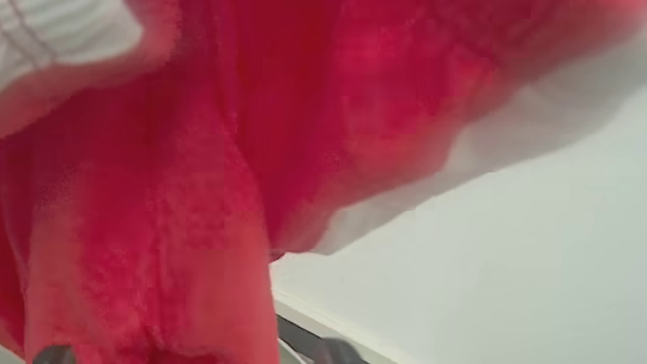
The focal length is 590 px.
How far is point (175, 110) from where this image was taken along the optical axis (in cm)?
10.6

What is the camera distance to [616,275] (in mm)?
632

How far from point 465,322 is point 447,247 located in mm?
95

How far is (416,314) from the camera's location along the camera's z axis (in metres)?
0.750

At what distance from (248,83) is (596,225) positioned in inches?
23.12

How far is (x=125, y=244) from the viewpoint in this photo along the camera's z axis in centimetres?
10.8

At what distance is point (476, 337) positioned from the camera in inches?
28.39

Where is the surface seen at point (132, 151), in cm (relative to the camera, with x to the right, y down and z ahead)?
(-3.5, -0.6, 10.7)

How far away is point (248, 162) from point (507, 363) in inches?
26.61

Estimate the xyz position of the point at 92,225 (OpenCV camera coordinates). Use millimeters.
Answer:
(-43, 7, 107)

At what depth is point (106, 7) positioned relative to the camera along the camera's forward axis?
81 millimetres

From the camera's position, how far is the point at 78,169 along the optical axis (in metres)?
0.106

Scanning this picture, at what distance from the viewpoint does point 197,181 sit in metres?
0.107

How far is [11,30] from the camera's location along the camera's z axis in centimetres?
7.6

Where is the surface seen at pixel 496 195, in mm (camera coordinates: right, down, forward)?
(170, 17, 665)
